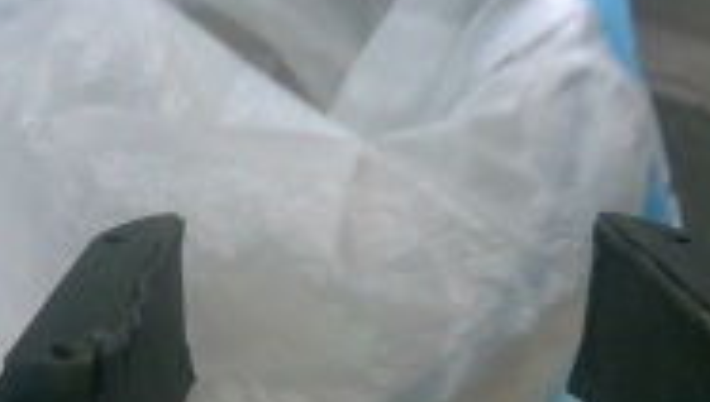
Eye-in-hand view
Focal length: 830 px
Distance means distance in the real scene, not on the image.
How far do you reckon pixel <153, 309> is from pixel <643, 350>? A rough figure will do. -> Approx. 5cm
Let me know the depth of pixel <108, 392>. A rough figure will do. -> Approx. 7cm
What's the z-distance of pixel <643, 350> from the camera? A rough figure will do. -> Approx. 9cm
Give me the depth of pixel <153, 309>. A rough figure will do. -> Approx. 9cm
